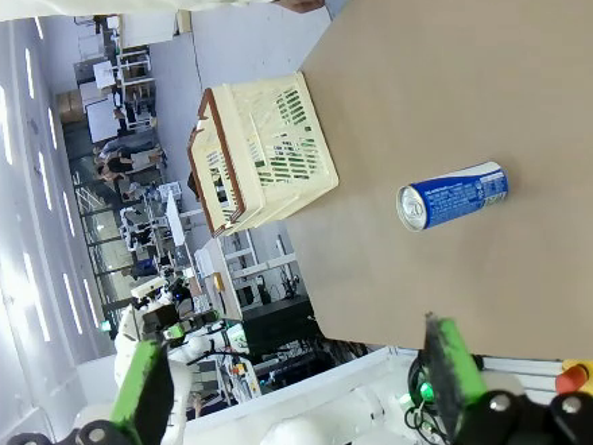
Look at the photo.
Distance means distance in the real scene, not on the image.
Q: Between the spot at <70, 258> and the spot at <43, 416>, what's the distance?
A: Approximately 6.9 feet.
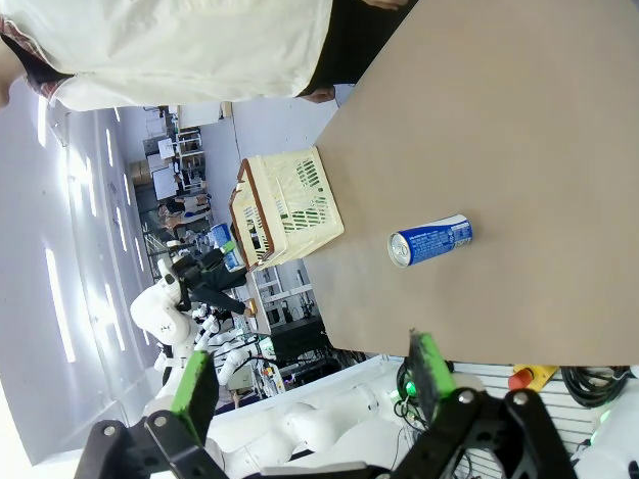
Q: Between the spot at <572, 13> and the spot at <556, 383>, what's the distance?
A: Approximately 2.0 feet.
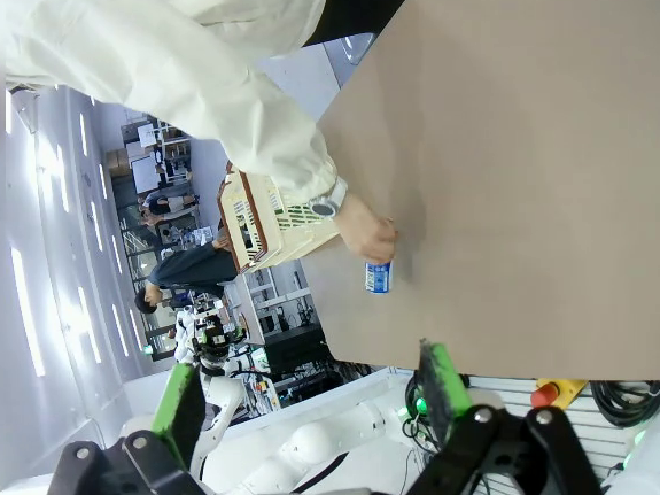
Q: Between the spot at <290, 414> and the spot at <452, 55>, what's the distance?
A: Approximately 6.2 feet.
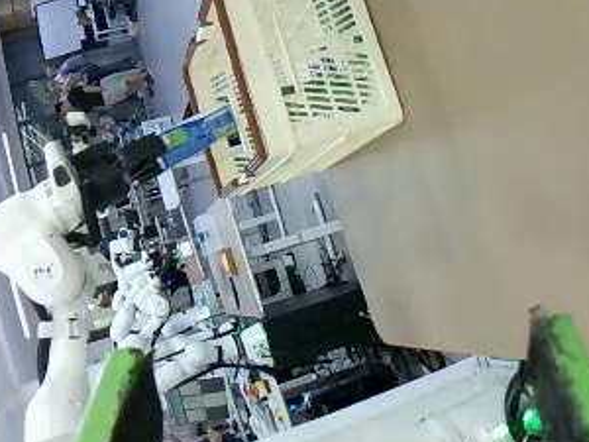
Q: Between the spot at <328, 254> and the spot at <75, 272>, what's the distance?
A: Approximately 10.4 feet.
